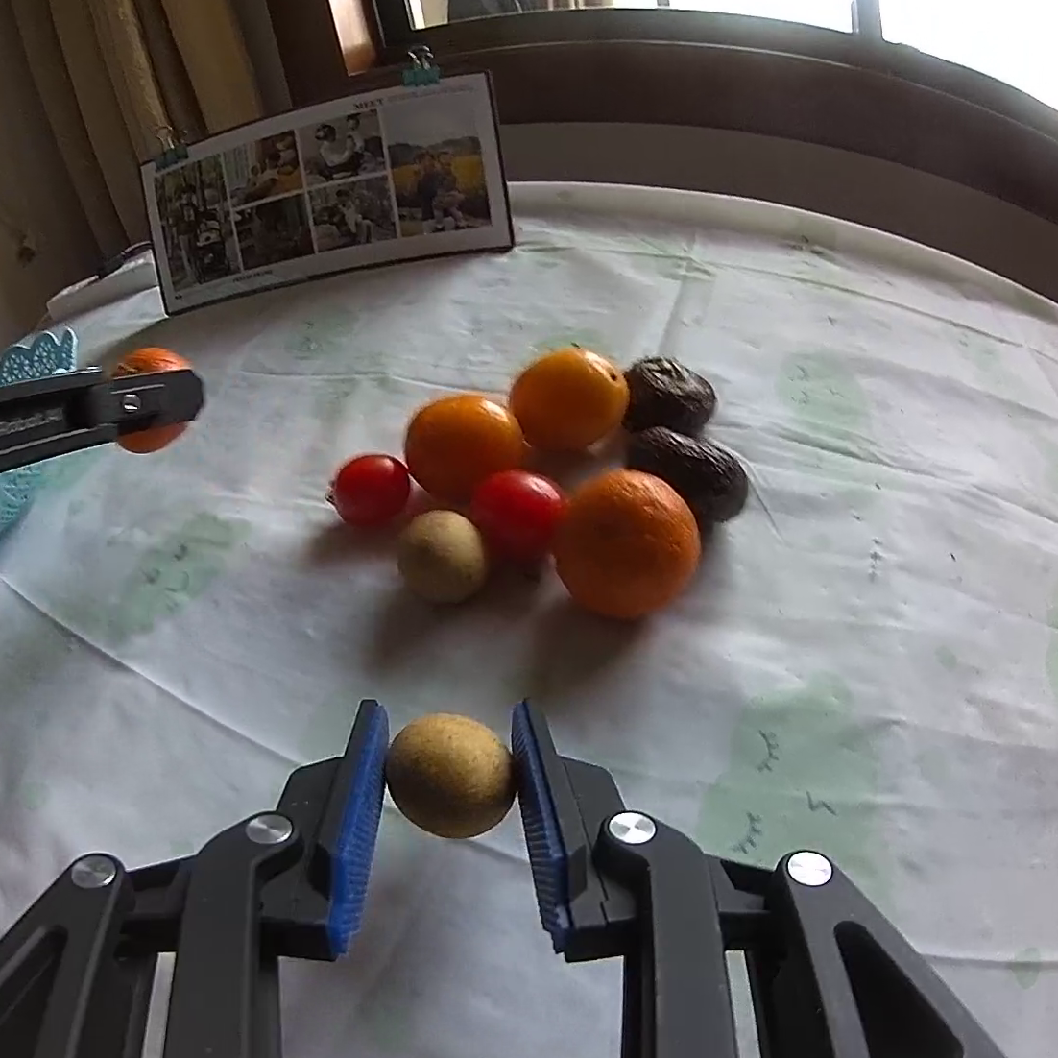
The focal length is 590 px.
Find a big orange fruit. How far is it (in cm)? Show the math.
Location: (628, 541)
Edges: (598, 612), (659, 479)
Span in pixels = sqrt((659 - 598)^2 + (612 - 479)^2) = 146 px
Actual span ≈ 3.9 cm
Depth = focal length * actual span / span in pixels = 590 * 3.9 / 146 = 15.8 cm
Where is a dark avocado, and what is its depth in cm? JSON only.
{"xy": [703, 471], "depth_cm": 15.7}
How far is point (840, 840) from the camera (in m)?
0.106
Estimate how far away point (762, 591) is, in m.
0.158
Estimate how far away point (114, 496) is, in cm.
25.3
